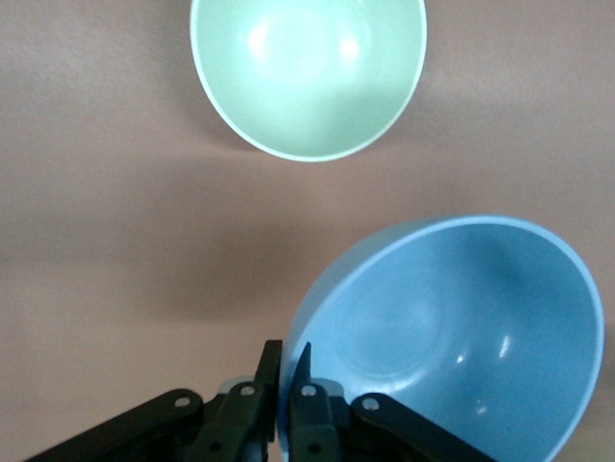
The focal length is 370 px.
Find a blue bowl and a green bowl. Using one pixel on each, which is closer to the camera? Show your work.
Blue bowl: at (468, 318), depth ≈ 18.9 cm
Green bowl: at (310, 77), depth ≈ 25.5 cm
Depths: 18.9 < 25.5
Answer: blue bowl
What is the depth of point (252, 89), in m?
0.242
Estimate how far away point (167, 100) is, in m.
0.257
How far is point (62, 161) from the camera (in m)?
0.259
